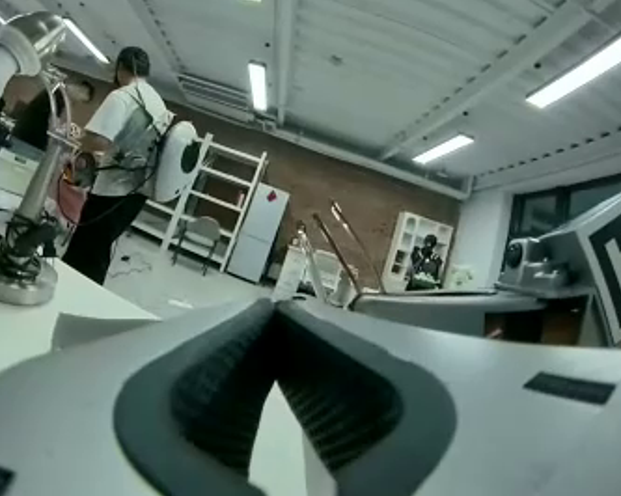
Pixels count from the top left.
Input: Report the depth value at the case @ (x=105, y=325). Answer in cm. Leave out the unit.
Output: 31.5
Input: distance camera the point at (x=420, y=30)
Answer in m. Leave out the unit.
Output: 1.816
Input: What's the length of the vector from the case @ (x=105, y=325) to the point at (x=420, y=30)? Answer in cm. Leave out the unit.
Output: 267.4
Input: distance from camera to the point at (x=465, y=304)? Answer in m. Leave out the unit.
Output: 0.151
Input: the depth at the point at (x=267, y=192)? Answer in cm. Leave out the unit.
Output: 415.8
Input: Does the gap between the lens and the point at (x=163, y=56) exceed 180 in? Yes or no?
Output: no
